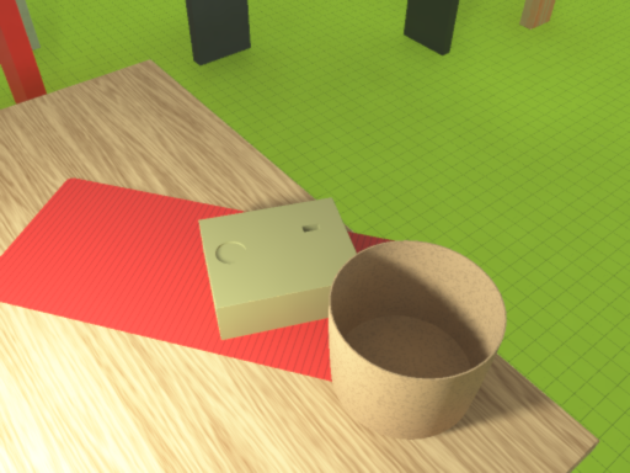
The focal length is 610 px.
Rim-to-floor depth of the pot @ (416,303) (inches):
5.6 in
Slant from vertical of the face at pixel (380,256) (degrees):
1 degree
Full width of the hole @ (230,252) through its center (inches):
1.7 in
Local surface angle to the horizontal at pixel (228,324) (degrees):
90 degrees
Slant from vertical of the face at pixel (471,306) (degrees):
3 degrees
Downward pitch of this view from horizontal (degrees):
45 degrees
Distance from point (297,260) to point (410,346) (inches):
7.6 in
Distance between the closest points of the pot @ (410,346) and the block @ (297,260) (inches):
0.5 in
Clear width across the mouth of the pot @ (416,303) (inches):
7.8 in
